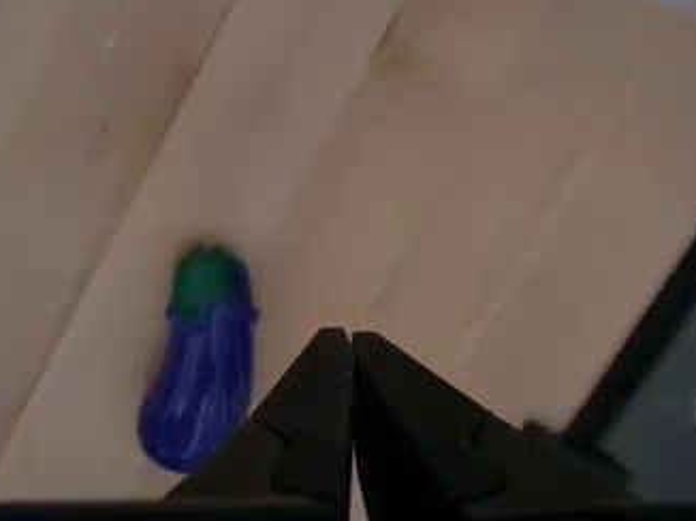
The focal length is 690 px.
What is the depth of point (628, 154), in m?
0.247
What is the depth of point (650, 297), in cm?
26.9
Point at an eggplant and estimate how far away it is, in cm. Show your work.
Position in the image: (201, 379)
Edge pixels: (165, 350), (253, 371)
Span in pixels = sqrt((253 - 165)^2 + (371 - 350)^2) = 90 px
Real span ≈ 2.9 cm
Depth = focal length * real span / span in pixels = 690 * 2.9 / 90 = 22.2 cm
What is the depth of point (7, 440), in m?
0.246
